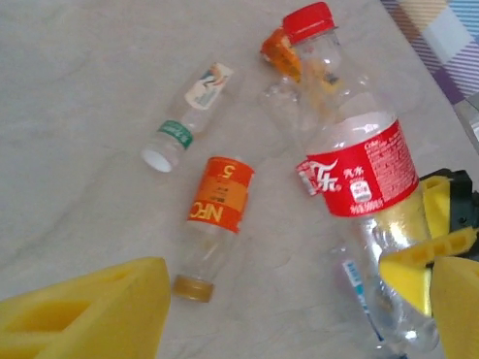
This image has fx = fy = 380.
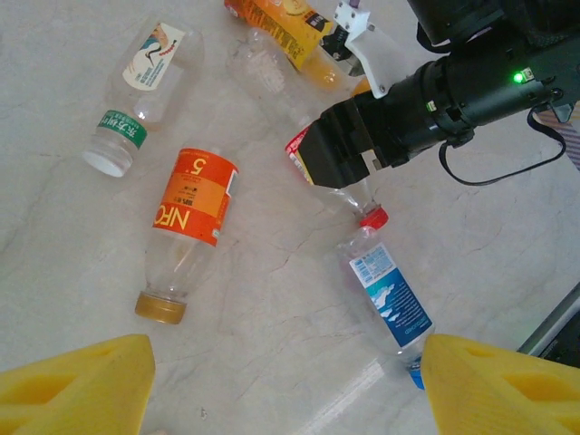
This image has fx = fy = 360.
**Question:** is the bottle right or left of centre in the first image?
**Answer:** Right.

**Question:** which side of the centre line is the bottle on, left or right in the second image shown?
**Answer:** Left.

